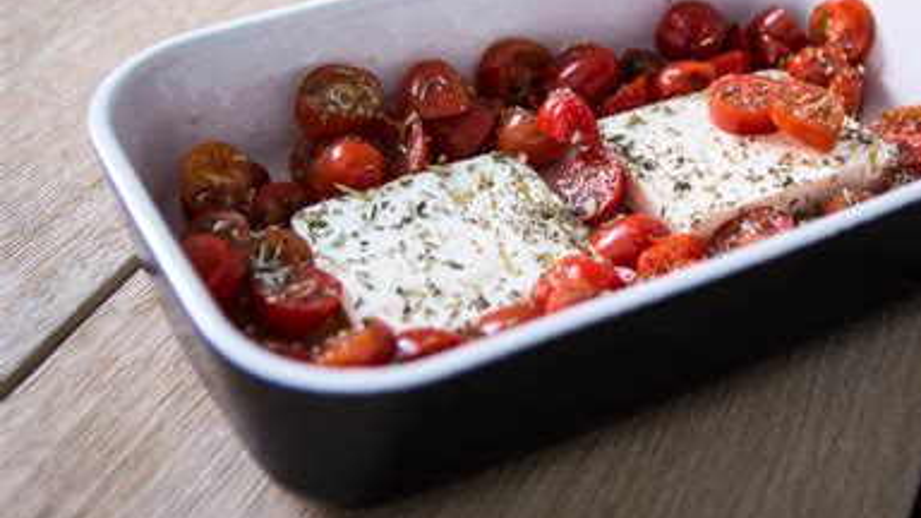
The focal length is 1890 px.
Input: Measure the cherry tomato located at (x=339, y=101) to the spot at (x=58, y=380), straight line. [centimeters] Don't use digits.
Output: Thirteen centimetres
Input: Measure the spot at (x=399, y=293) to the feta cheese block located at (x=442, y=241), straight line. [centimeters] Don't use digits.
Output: Three centimetres
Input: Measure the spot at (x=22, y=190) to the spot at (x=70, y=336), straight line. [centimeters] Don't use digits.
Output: Eight centimetres
